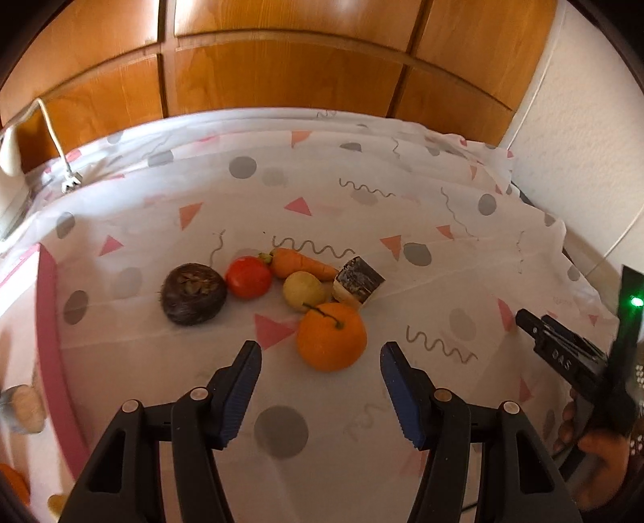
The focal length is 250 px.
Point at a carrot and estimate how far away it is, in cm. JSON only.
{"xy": [303, 264], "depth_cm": 17.1}
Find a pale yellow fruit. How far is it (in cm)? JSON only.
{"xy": [303, 291], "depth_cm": 15.6}
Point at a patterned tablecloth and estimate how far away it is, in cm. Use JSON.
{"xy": [362, 209], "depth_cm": 24.3}
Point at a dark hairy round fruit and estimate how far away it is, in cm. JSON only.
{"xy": [194, 294], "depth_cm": 13.6}
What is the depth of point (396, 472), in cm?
11.0
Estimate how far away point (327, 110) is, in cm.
33.9
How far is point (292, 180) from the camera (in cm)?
24.6
